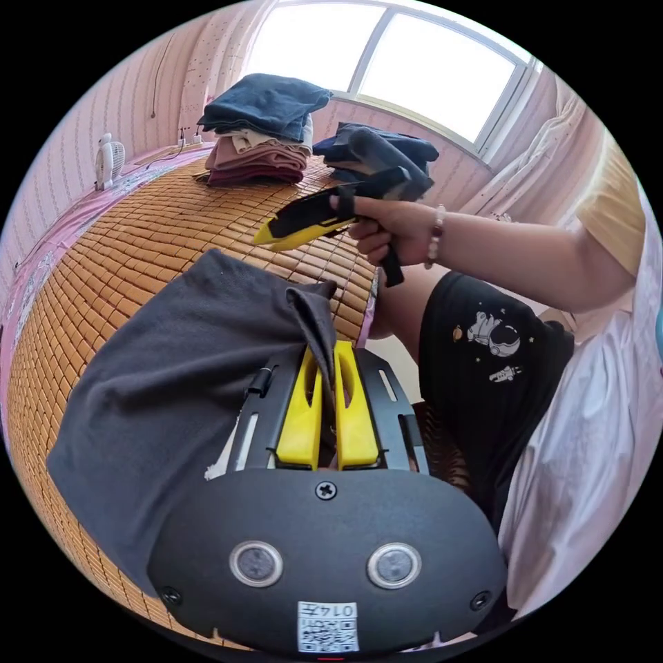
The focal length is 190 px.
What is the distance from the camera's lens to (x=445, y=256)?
17.9 centimetres

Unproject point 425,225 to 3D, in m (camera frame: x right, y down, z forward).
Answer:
(0.093, -0.115, 0.166)

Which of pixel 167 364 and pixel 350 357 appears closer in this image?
pixel 350 357

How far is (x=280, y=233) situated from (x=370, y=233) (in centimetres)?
9.9

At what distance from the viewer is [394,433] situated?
0.066 m

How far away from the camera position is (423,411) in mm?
307

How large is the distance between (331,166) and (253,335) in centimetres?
59.5

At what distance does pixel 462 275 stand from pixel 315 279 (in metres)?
0.206

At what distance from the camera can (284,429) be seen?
0.068m

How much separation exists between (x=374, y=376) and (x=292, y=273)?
0.200 m

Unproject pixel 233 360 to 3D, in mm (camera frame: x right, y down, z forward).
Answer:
(-91, 21, 162)

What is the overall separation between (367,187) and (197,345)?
24.2 centimetres

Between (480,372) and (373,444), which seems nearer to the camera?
(373,444)

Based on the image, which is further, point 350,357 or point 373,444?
point 350,357

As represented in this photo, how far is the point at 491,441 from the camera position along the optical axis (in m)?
0.150

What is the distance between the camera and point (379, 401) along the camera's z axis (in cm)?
8.0

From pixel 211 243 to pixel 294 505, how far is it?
321mm

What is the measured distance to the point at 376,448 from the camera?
0.062m

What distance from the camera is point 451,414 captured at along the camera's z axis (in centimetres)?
20.9

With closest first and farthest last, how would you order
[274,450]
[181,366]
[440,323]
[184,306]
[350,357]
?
[274,450] < [350,357] < [181,366] < [184,306] < [440,323]

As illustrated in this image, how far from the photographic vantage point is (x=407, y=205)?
16.3 cm

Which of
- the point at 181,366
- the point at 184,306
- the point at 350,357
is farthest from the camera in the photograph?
the point at 184,306

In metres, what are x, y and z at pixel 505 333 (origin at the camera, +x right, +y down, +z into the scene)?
(0.186, -0.005, 0.163)
